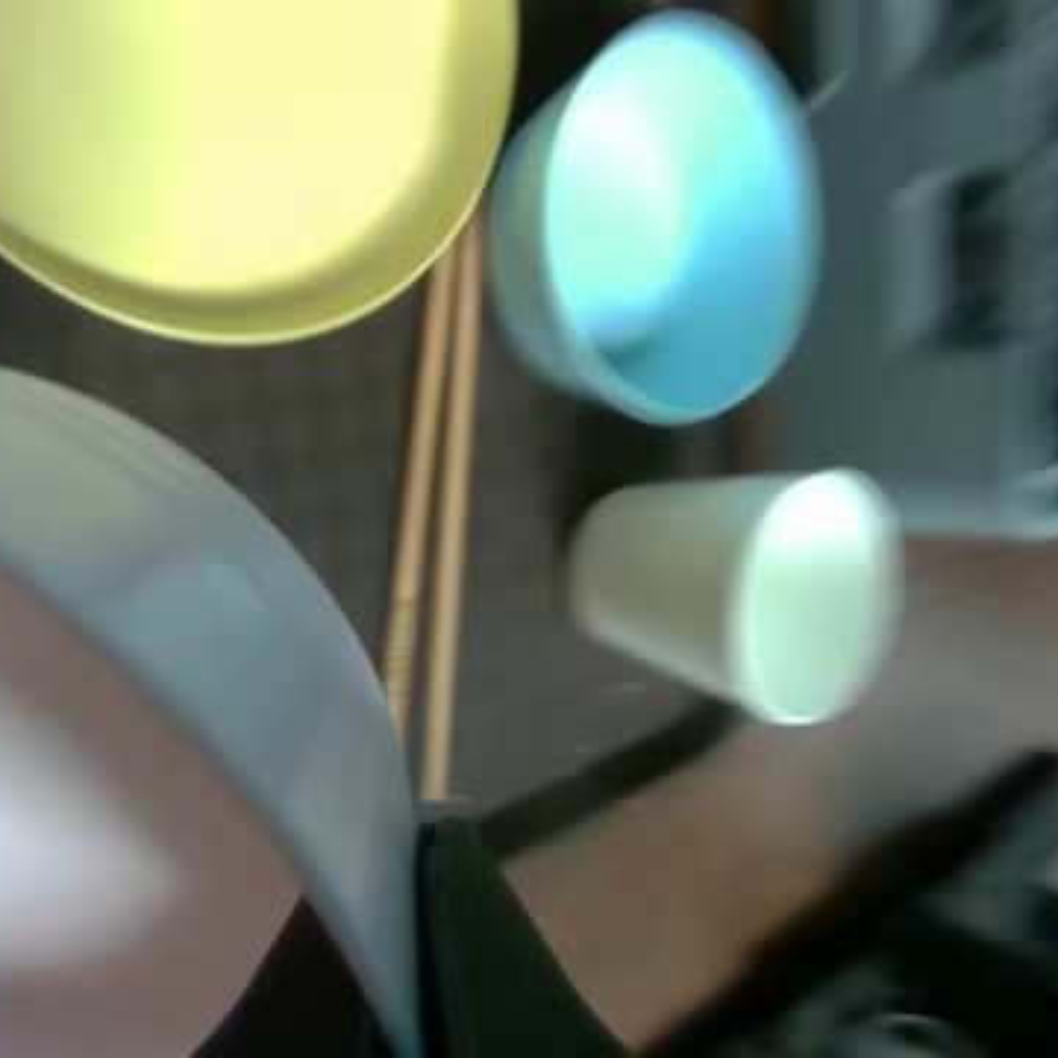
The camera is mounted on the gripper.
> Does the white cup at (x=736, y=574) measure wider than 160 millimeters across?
No.
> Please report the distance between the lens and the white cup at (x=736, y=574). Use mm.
Its depth is about 268 millimeters.
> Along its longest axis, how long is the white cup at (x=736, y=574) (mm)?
Looks like 104 millimeters.
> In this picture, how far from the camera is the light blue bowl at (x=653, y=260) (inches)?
Looks like 13.5 inches.
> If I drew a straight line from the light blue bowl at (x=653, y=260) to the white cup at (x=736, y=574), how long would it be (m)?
My estimate is 0.134 meters.
